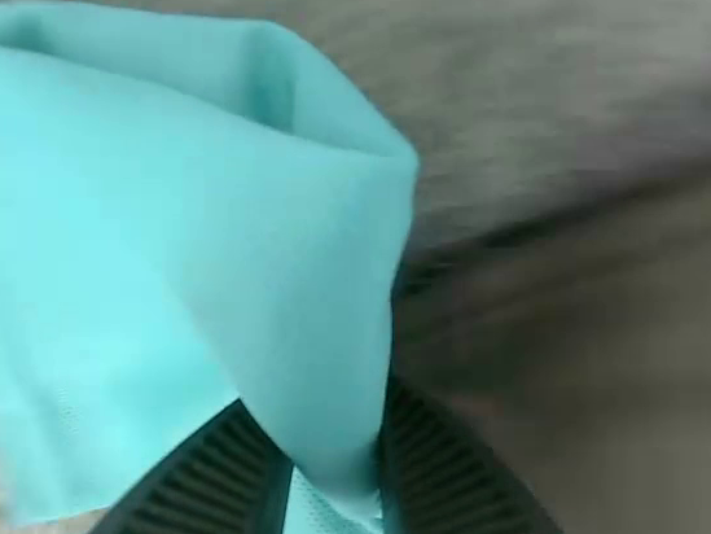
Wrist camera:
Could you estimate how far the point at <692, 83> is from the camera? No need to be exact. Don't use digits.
Seven inches
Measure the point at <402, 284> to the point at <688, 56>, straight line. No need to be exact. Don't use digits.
Four inches
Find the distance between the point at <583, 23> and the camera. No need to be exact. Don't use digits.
Seven inches
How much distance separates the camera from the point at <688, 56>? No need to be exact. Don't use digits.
Seven inches
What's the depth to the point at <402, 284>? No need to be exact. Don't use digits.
Seven inches
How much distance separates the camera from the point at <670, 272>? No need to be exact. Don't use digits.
Seven inches
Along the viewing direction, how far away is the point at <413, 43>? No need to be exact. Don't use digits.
Seven inches
